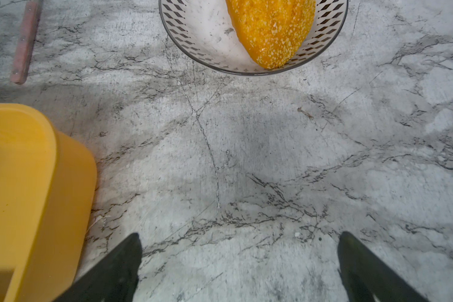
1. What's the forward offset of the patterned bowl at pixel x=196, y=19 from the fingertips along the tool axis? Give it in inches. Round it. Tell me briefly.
Approximately 9 in.
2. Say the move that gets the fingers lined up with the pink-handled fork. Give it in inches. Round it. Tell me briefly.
Roughly 10 in left and 2 in up.
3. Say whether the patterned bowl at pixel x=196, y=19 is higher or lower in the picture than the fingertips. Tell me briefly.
The patterned bowl at pixel x=196, y=19 is higher in the picture.
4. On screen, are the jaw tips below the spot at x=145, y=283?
No.
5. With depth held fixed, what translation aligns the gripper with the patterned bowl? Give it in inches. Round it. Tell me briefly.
Translate 2 in left and 4 in up.
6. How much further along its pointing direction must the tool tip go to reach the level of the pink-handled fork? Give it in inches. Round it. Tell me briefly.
About 7 in, forward only.
